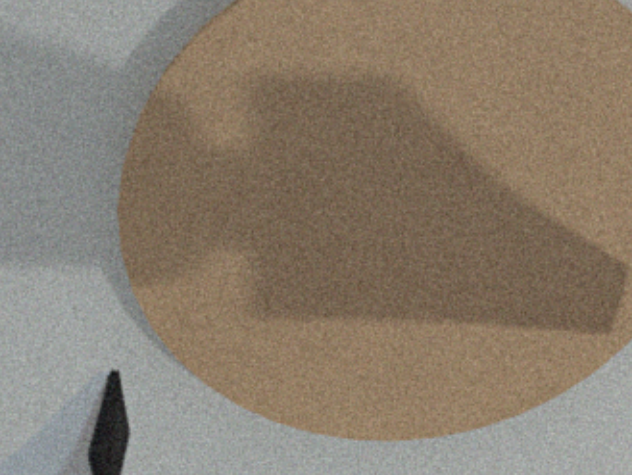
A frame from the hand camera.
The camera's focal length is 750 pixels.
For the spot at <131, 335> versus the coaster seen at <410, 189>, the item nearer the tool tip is the coaster seen at <410, 189>.
